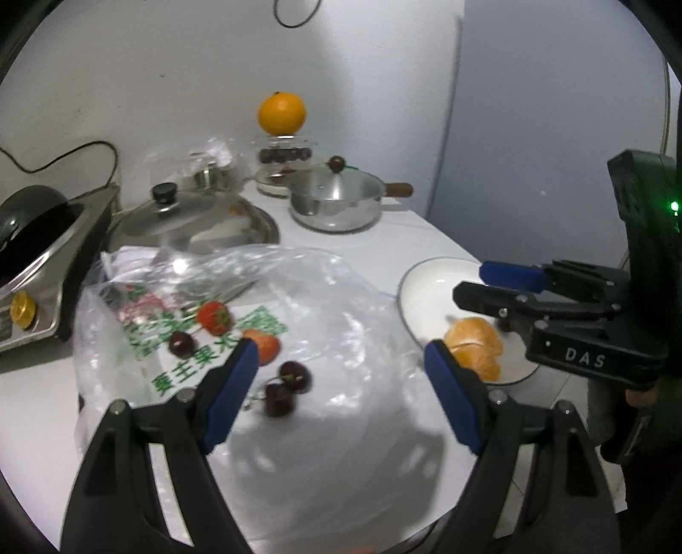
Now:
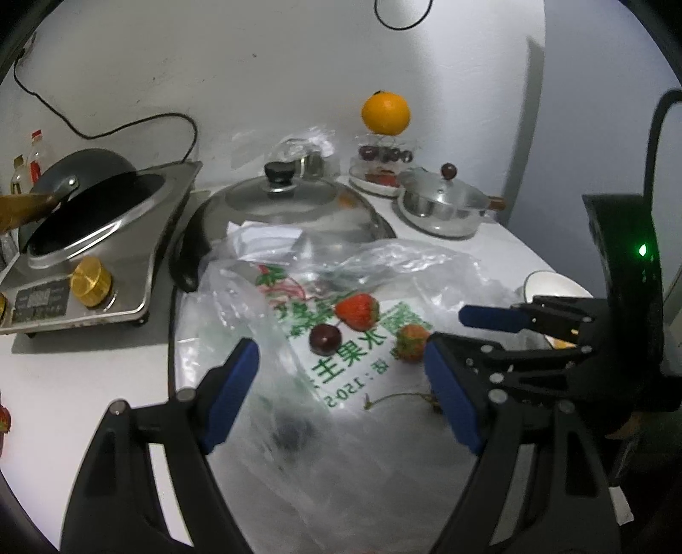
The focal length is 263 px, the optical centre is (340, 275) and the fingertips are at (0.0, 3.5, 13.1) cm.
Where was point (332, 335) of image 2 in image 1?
[182, 342]
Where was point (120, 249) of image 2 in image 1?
[46, 277]
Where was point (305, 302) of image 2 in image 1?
[171, 312]
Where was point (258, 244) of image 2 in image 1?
[126, 266]
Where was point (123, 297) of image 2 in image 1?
[44, 318]
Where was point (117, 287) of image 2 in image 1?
[40, 310]
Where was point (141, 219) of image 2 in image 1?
[63, 247]
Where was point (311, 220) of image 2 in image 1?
[193, 234]
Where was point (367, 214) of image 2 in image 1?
[248, 221]
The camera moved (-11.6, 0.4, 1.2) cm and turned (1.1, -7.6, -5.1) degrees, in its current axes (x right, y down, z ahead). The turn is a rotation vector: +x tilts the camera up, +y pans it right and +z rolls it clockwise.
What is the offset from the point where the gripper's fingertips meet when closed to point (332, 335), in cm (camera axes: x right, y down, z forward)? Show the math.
Same point in image 1: (182, 342)
Lens distortion: too large to triangulate
Estimated depth ~ 21.2 cm
Right of the camera = (x - centre x) * depth / focal length = (332 - 340) * 21.2 / 263 = -0.6 cm
Down from the camera = (y - centre y) * depth / focal length = (335 - 275) * 21.2 / 263 = 4.8 cm
From the fingertips = (right, down, depth) - fingertips = (-0.6, 4.8, 21.2) - (0.0, 3.5, 13.1) = (-0.6, 1.3, 8.1) cm
Would the fingertips close on that exact spot? no
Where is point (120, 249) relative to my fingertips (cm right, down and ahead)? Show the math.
Same point in image 1: (46, 277)
Lens distortion: too large to triangulate
Estimated depth ~ 18.8 cm
Right of the camera ~ -21.5 cm
Down from the camera ~ -2.5 cm
From the fingertips = (right, down, depth) - fingertips = (-21.5, -2.5, 18.8) - (0.0, 3.5, 13.1) = (-21.5, -6.0, 5.7) cm
Would the fingertips close on that exact spot? no
